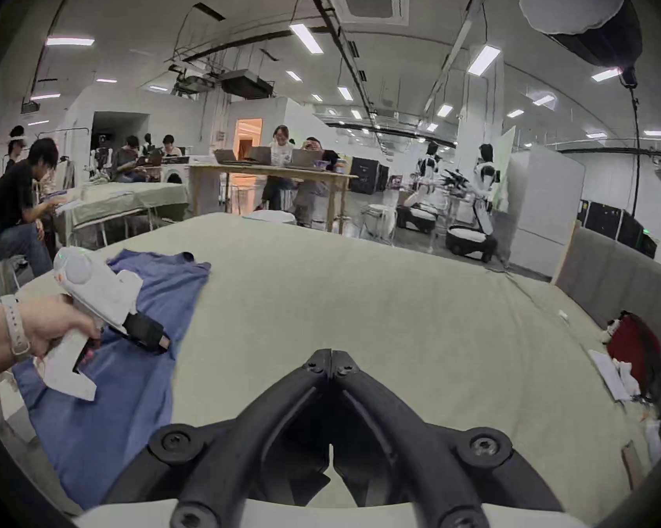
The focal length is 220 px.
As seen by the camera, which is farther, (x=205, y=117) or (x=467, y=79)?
(x=205, y=117)

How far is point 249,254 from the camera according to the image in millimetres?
711

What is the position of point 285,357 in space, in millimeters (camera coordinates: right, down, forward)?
(-75, 156, 348)

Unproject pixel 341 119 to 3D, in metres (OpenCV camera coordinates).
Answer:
(0.370, -5.360, 7.115)

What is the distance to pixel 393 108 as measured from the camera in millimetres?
6575

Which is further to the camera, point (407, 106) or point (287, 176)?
point (407, 106)

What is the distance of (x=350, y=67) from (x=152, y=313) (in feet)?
21.526

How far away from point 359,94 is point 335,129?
162.9 centimetres

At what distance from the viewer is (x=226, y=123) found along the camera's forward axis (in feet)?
20.056

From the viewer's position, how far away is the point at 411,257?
35.13 inches

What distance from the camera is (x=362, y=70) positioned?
5.215 meters

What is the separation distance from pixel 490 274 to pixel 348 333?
79.4 centimetres

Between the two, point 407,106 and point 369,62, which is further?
point 407,106

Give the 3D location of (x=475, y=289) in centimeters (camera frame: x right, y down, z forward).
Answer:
(50.6, 9.5, 66.9)

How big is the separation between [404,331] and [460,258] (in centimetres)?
258.7

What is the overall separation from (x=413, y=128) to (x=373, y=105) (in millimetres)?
1706

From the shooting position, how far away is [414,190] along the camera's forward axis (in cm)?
359.0

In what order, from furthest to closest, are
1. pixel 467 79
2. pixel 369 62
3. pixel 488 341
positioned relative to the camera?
pixel 369 62 → pixel 467 79 → pixel 488 341

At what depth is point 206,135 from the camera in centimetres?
582.4

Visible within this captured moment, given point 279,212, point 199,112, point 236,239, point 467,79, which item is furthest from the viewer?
point 199,112

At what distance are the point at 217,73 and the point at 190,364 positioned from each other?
26.211 ft

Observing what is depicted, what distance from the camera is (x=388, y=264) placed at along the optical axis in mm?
784

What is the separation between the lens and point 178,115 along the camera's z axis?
480.3 centimetres
